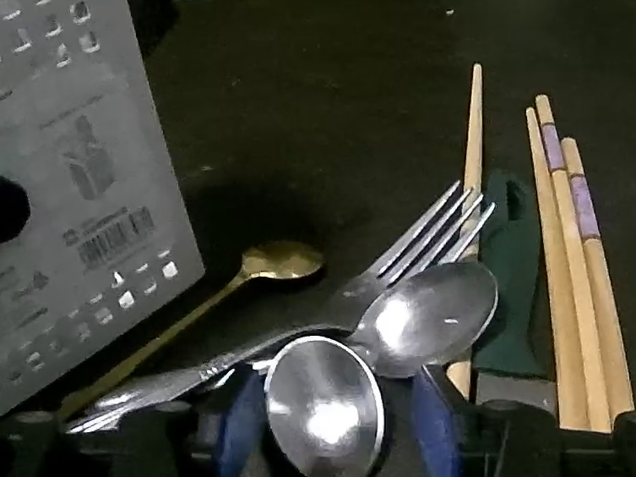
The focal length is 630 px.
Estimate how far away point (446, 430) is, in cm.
10.3
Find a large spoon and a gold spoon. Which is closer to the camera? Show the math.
Large spoon: pixel (324, 402), depth: about 15.3 cm
Gold spoon: pixel (282, 260), depth: about 22.6 cm
Compare the depths: 15.3 < 22.6
Closer: large spoon
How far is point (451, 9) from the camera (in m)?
0.427
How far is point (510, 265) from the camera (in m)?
0.207
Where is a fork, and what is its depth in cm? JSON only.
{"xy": [442, 233], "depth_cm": 22.3}
